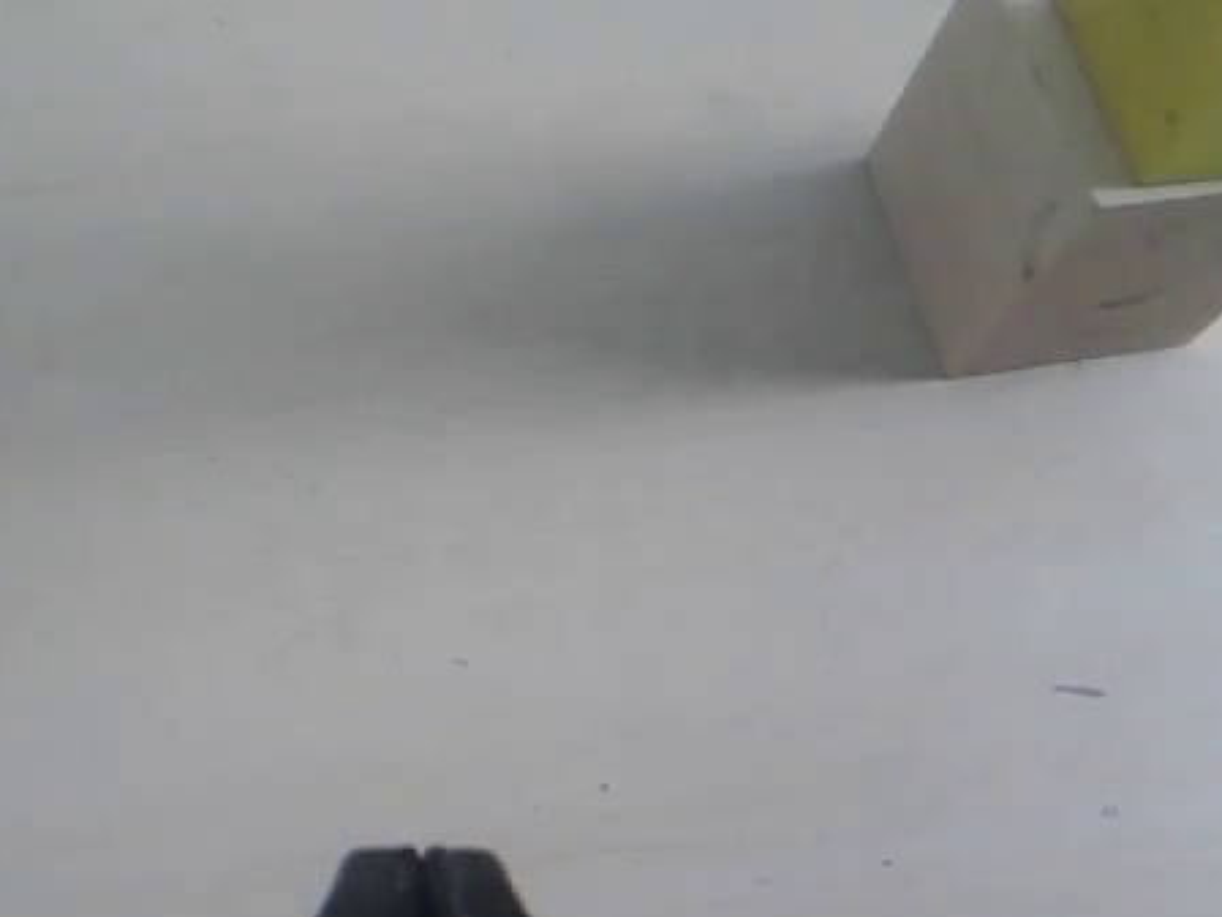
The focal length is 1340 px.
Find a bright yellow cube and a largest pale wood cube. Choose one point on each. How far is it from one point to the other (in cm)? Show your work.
Bright yellow cube: at (1196, 74), depth ≈ 29.8 cm
Largest pale wood cube: at (1043, 259), depth ≈ 34.4 cm
Difference across the image ≈ 3.2 cm
Depth difference = 34.4 − 29.8 = 4.6 cm
Total distance = √(difference across the image² + depth difference²) = √(3.2² + 4.6²) = 5.6 cm
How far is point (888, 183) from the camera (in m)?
0.41
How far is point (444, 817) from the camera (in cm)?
33.5
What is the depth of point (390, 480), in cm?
36.8
